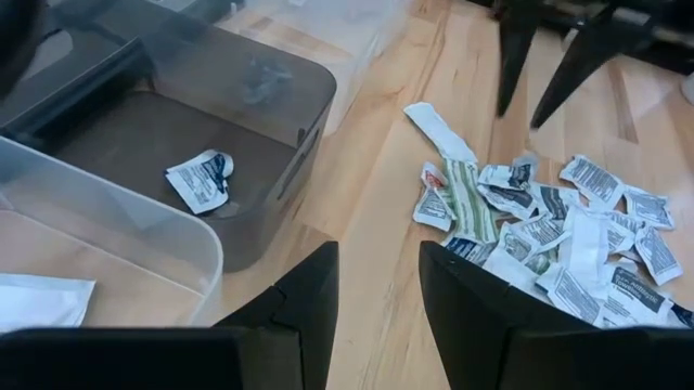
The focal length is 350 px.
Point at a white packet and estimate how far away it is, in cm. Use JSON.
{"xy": [196, 177], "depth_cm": 25.0}
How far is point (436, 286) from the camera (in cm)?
9.0
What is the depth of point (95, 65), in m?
0.271
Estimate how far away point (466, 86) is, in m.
0.407
